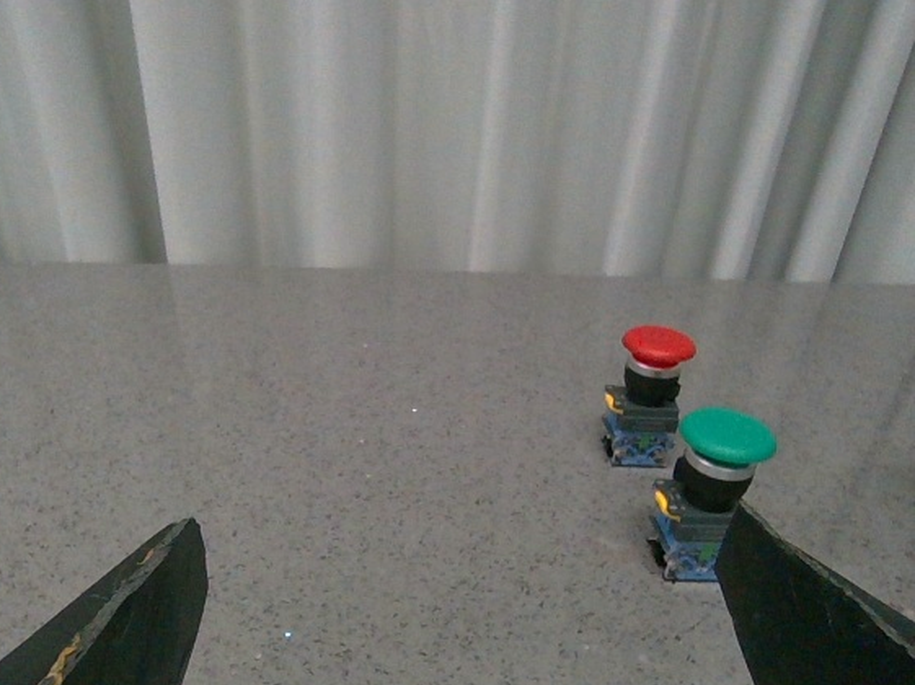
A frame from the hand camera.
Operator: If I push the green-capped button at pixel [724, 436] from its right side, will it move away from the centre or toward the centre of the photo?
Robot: Toward the centre.
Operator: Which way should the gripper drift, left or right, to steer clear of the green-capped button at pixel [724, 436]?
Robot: Left.
